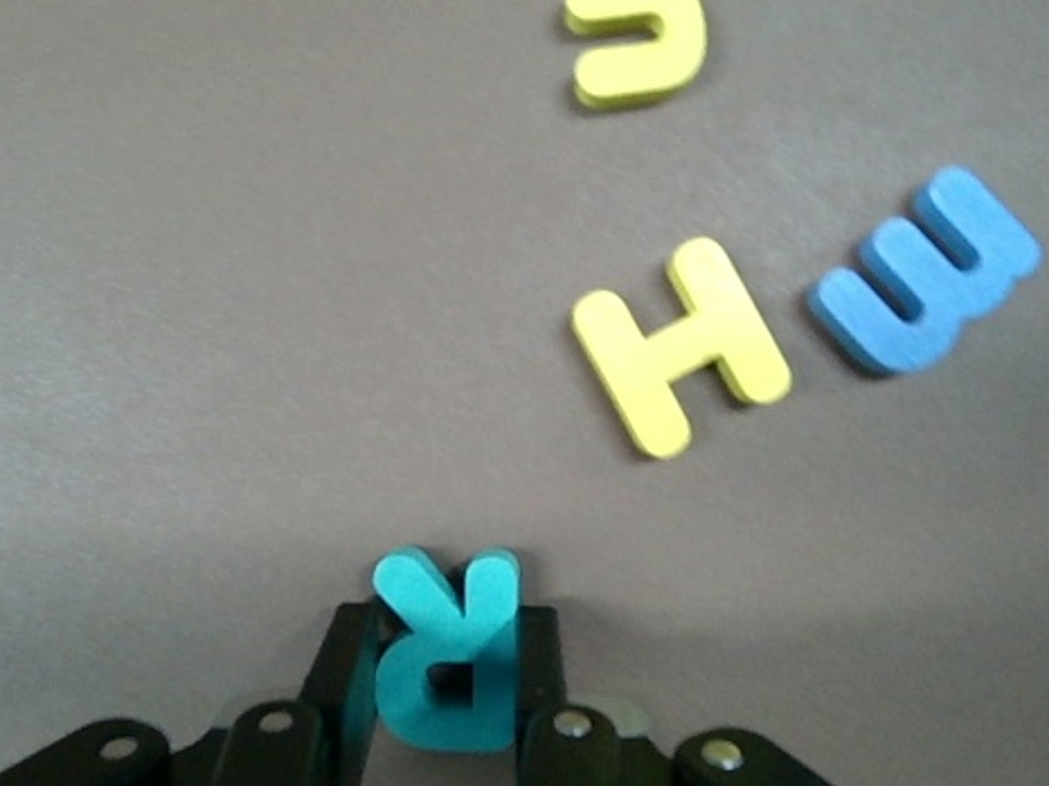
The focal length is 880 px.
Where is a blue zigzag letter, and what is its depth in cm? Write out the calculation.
Location: (951, 287)
Endpoints: (846, 350), (1002, 206)
Apparent size = √((1002 − 846)² + (350 − 206)²) = 212 px
Physical size ≈ 3.8 cm
Distance = focal length × physical size ÷ apparent size = 880 × 3.8 ÷ 212 = 15.8 cm
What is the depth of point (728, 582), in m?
0.158
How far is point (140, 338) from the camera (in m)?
0.165
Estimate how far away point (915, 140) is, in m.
0.163
